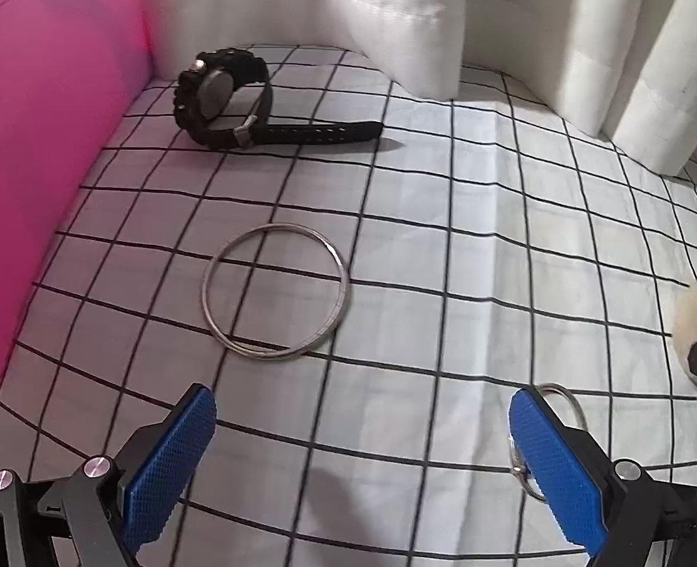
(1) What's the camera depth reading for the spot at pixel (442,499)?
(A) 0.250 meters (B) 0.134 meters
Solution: (B)
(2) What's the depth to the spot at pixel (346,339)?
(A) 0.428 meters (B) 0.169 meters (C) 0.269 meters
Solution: (B)
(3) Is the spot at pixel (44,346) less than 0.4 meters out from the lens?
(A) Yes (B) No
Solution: (A)
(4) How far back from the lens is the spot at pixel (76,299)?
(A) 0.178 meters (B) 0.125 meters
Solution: (A)
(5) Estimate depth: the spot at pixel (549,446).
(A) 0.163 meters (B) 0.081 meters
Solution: (B)
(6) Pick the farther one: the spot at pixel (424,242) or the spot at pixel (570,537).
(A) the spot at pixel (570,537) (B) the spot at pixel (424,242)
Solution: (B)
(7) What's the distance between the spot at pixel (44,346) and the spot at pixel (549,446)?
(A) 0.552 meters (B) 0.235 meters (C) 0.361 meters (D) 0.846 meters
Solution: (B)
